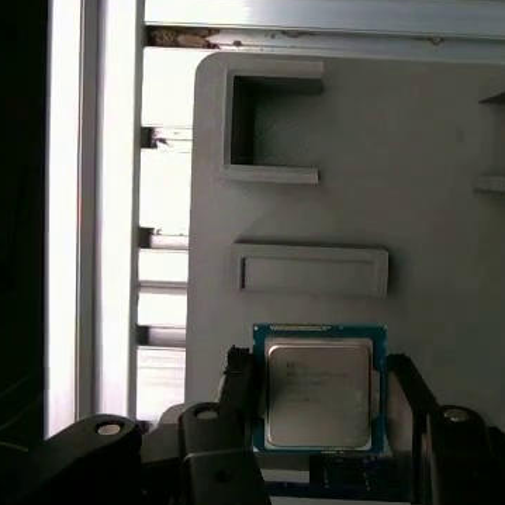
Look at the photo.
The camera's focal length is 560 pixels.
Prompt: If this photo were flipped top to bottom, which half would the part of the grey tray at <481, 300> appear in, left or right?
(A) right
(B) left
Response: (A)

Prompt: If the photo is trimmed a little at a time from the top, which of the long shallow pocket or the cpu gets cut off first?
(A) the long shallow pocket
(B) the cpu
Response: (A)

Prompt: If the wrist turned the camera toward the grey tray at <481, 300>, would it be turning left or right?
(A) left
(B) right
Response: (B)

